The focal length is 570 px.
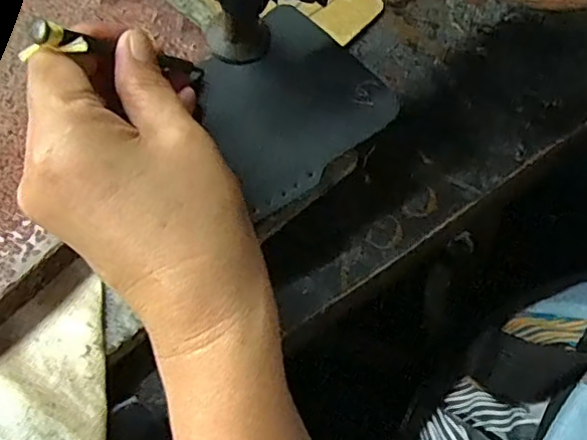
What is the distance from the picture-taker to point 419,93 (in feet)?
1.03

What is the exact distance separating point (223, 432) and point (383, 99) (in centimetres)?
16.2

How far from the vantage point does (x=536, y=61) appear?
32.1 cm

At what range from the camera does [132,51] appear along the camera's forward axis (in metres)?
0.22

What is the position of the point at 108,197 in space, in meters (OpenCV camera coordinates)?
(-0.059, -0.007, 0.182)

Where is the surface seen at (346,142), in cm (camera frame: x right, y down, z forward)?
(2.4, -3.6, 26.2)

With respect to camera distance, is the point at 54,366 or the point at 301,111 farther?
the point at 301,111

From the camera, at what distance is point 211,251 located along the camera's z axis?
18.9cm

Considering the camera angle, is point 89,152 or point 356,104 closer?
point 89,152

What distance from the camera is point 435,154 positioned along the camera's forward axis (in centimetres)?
30.2

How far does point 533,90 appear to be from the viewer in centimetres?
31.4

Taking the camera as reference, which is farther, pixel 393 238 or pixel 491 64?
pixel 491 64

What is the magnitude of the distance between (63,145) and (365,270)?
15.4cm

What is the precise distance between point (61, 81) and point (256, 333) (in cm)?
10.8

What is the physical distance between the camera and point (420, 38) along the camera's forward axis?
12.93 inches

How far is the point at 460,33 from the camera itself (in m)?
0.33

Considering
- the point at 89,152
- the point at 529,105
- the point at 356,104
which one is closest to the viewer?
the point at 89,152

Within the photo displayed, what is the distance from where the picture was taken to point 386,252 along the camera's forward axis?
0.926ft

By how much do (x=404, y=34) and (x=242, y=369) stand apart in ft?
0.73

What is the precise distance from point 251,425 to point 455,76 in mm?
223

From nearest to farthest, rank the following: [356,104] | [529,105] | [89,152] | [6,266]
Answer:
1. [89,152]
2. [6,266]
3. [356,104]
4. [529,105]

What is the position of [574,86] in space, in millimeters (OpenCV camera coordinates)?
(157, -74, 318)

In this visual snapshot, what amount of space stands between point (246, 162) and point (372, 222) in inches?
2.88
